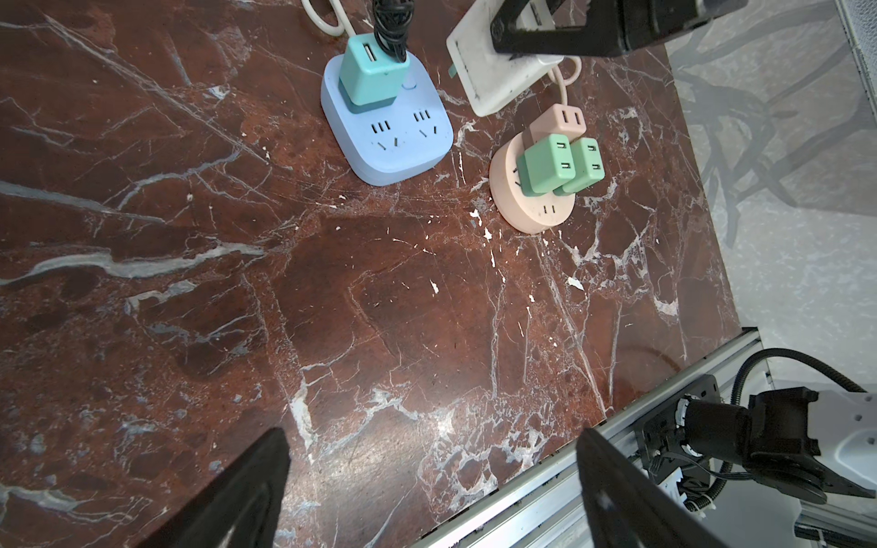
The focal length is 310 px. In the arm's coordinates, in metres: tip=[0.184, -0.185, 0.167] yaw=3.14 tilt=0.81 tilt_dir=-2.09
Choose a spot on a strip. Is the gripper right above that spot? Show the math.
Strip: pixel (394, 142)
Going straight down, the gripper lands at: (335, 388)
Error right in the picture: about 0.029 m
Error up in the picture: about 0.182 m
Picture right, in the arm's axes = (cos(yaw), sin(yaw)) = (cos(3.14), sin(3.14)) = (-1.000, 0.002)
Picture up, in the arm's axes = (-sin(yaw), cos(yaw)) = (-0.002, -1.000)
Move = error right * picture right + error up * picture up = 0.029 * (-1.000, 0.002) + 0.182 * (-0.002, -1.000) = (-0.029, -0.182) m
Goal = tip + move = (0.184, -0.185) + (-0.029, -0.182) = (0.155, -0.367) m
Length of the move = sqrt((-0.029)^2 + (-0.182)^2) = 0.184 m
Lined up (within 0.02 m)? 0.184 >= 0.02, so no
